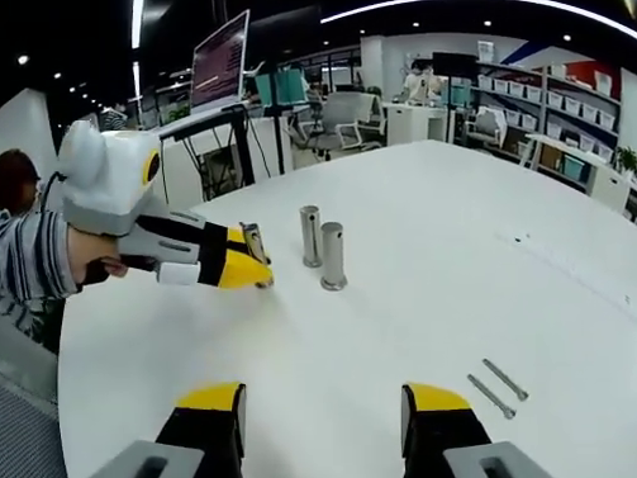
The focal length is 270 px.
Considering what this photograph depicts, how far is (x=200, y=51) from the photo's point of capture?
62.5 centimetres

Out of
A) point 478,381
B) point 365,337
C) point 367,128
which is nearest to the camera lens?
point 478,381

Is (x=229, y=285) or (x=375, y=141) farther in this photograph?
(x=375, y=141)

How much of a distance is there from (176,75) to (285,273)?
5781 mm

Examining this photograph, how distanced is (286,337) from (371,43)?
6724 mm

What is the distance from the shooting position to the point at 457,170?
1.975ft

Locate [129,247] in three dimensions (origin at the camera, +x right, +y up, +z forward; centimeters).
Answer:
(-12.9, -0.3, 15.1)

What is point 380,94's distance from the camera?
148.91 inches

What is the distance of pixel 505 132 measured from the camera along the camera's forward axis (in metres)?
3.46

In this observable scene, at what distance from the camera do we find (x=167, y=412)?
0.481 ft

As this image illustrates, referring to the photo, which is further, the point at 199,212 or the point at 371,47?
the point at 371,47

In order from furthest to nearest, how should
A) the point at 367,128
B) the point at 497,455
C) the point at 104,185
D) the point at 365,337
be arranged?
the point at 367,128 → the point at 365,337 → the point at 104,185 → the point at 497,455

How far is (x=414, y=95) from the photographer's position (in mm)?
3782

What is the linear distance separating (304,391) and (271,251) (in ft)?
0.63

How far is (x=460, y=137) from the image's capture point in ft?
12.82

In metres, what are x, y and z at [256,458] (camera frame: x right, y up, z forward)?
(-0.038, -0.136, 0.123)

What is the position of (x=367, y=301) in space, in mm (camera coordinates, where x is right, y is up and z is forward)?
(47, -57, 243)

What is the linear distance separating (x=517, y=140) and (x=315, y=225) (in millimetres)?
5187

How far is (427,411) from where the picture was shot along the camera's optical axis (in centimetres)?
7.5

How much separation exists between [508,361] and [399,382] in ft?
0.33

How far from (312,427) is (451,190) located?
48.0cm

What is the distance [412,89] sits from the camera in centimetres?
386.4

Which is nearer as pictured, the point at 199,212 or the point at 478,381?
the point at 478,381
